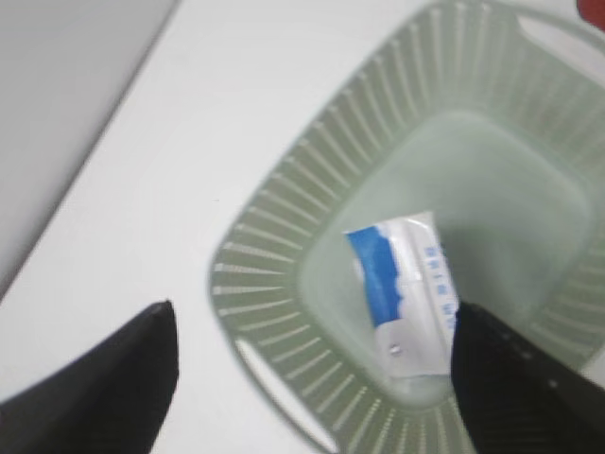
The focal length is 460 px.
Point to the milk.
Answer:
[402, 285]

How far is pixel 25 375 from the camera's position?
344 millimetres

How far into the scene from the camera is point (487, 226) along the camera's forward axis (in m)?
0.276

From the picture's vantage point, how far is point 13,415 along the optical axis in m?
0.071

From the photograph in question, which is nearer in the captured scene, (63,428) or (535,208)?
(63,428)

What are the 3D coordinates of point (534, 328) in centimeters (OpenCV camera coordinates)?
(12.4, 6.2, 25.3)

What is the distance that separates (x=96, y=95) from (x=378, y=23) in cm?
22.0

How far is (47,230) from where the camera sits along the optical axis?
0.358 meters

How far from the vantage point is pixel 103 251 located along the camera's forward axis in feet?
1.114

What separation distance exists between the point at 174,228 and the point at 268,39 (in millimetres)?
150

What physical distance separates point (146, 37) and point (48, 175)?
0.133 m

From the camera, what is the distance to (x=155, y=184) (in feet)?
1.103

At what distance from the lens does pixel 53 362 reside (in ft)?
1.114

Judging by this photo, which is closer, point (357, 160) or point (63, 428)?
point (63, 428)

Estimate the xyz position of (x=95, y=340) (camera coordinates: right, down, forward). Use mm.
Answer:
(-149, 90, 333)

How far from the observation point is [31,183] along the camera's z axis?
369 mm

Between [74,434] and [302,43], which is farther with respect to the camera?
[302,43]

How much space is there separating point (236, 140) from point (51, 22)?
18.4 cm
